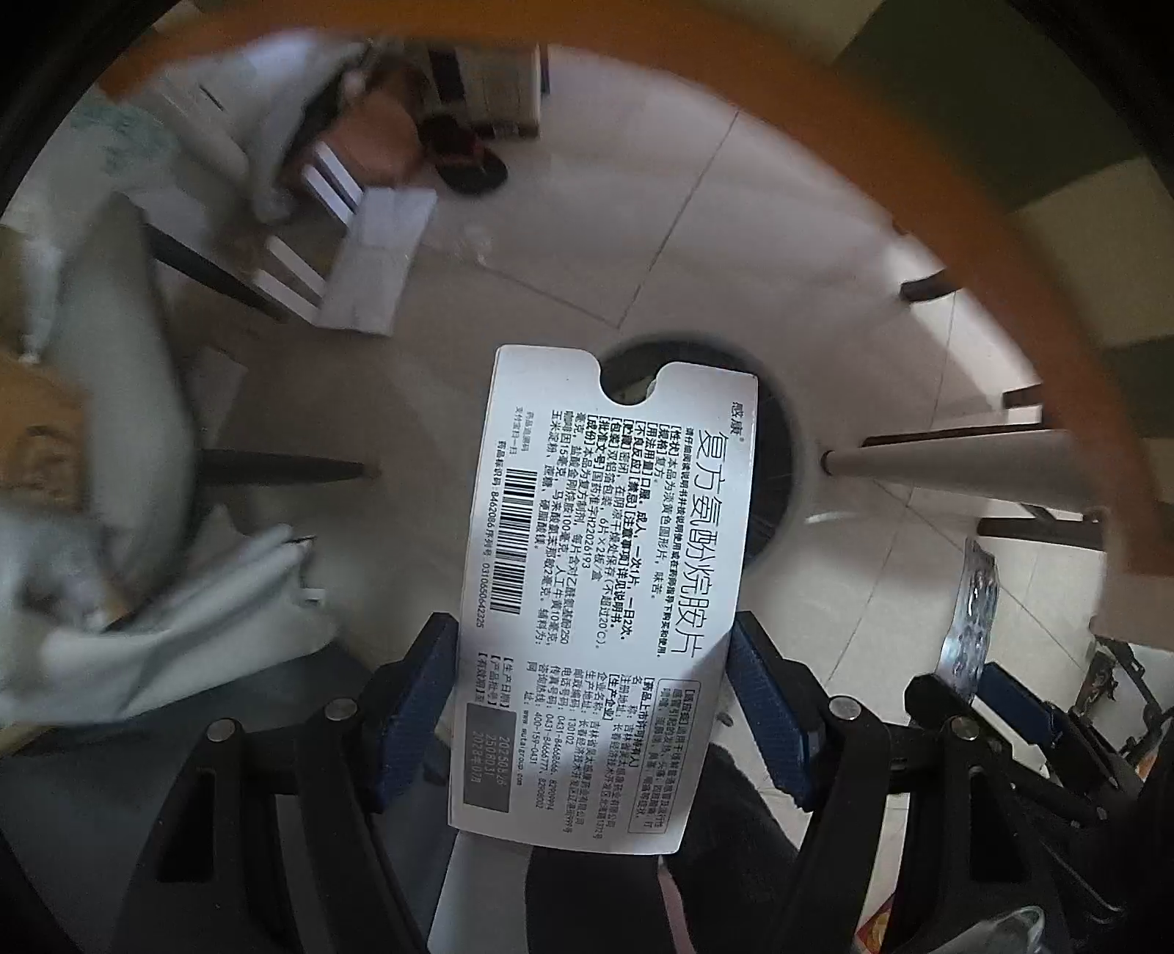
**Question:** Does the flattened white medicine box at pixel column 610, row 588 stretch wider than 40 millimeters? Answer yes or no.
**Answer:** Yes

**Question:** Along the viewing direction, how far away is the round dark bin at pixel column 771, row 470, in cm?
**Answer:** 41.6 centimeters

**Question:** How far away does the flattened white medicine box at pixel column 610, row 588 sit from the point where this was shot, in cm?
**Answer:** 11.2 centimeters

